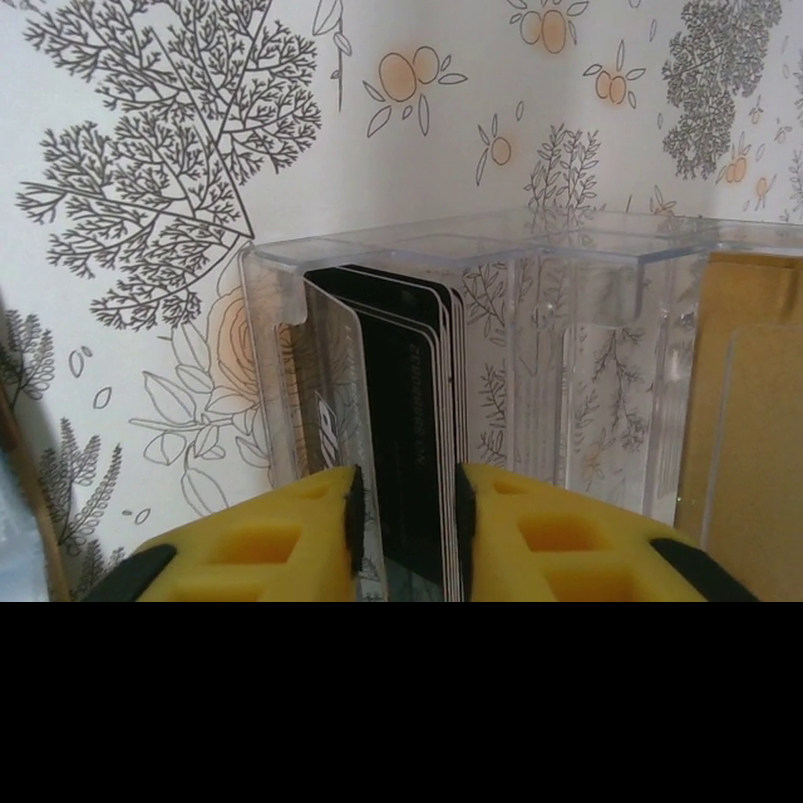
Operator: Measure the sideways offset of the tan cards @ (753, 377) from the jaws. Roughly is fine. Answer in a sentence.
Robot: It comes to 3 inches right.
